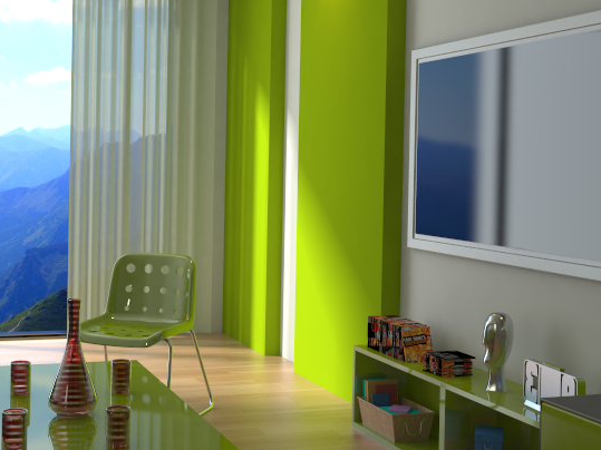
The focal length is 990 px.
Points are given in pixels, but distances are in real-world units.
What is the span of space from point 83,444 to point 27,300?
1000 centimetres

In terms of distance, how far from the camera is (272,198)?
6.32 metres

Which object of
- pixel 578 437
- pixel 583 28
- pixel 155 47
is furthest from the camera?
pixel 155 47

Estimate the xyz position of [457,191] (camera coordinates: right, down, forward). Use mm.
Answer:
(676, -149, 4336)

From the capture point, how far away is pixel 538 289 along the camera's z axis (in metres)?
3.87

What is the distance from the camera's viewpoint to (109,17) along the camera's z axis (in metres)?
6.59

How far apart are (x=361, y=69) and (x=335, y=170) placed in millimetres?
603

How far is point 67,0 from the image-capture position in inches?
491

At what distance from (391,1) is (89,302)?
3115mm

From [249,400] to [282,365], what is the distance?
0.93 metres

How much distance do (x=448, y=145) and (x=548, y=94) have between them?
0.72m

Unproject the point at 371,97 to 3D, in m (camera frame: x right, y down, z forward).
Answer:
(0.35, -0.64, 4.93)

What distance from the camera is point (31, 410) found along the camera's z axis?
3.42m

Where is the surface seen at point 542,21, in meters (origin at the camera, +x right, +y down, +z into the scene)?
(0.92, -0.78, 3.82)

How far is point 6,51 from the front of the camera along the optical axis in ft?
40.5

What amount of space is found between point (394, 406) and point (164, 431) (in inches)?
63.0

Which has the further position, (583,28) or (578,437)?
(583,28)

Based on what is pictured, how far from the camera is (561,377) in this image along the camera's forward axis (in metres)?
3.43

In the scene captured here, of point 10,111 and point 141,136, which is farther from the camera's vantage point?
point 10,111

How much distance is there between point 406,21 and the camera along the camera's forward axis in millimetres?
4811

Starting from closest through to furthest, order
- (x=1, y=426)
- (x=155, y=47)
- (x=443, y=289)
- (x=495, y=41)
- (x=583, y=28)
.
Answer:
(x=1, y=426) → (x=583, y=28) → (x=495, y=41) → (x=443, y=289) → (x=155, y=47)

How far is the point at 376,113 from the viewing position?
4889mm

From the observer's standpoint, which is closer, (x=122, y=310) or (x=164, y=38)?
(x=122, y=310)
